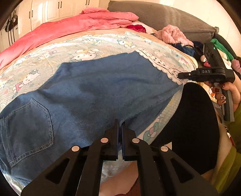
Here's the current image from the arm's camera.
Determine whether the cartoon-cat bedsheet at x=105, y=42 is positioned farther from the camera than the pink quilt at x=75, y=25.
no
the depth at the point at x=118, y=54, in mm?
The point at x=118, y=54 sits about 258 millimeters away.
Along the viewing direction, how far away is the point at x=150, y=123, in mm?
Estimated at 161 millimeters.
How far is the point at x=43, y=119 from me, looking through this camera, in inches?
4.4 inches from the camera.
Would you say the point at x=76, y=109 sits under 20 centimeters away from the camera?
yes
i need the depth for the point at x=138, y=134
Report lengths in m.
Estimated at 0.144 meters.
